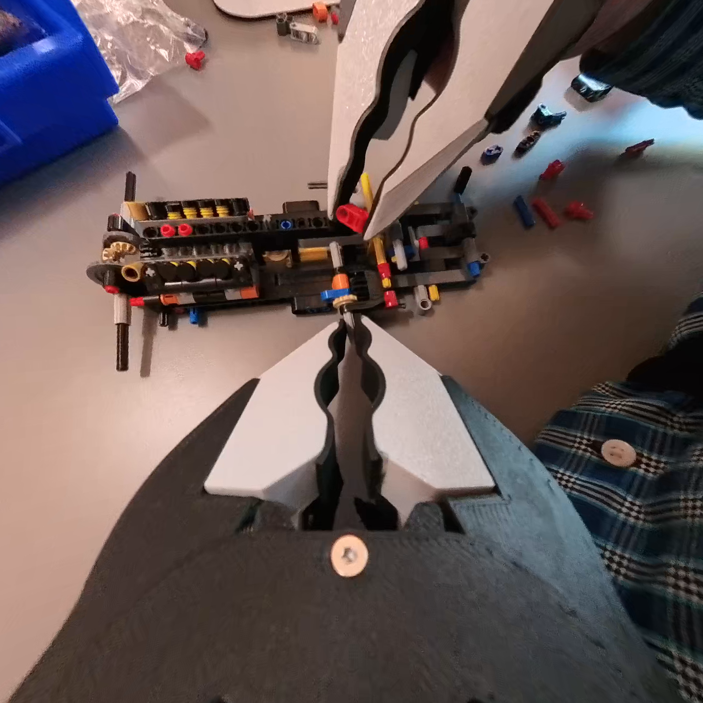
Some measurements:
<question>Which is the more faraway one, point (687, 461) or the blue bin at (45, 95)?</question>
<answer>the blue bin at (45, 95)</answer>
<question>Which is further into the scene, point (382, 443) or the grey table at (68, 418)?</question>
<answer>the grey table at (68, 418)</answer>
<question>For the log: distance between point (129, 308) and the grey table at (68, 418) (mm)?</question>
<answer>62 mm</answer>
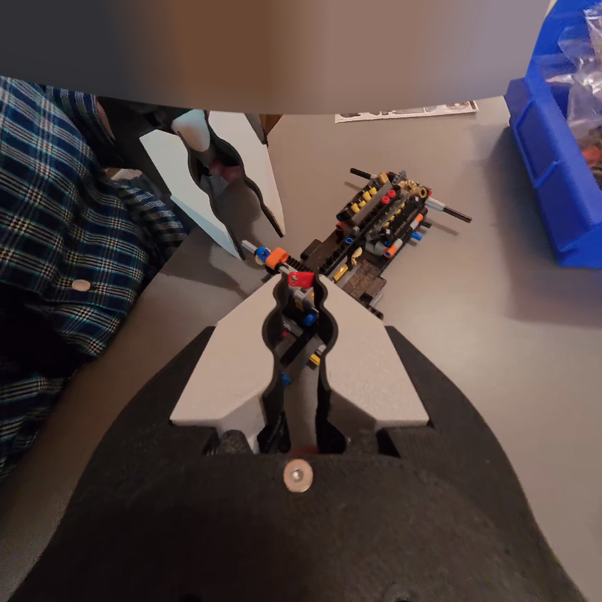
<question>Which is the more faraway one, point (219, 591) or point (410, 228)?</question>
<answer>point (410, 228)</answer>
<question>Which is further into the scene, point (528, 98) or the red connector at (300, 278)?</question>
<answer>point (528, 98)</answer>
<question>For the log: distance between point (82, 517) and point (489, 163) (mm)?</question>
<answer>352 mm</answer>
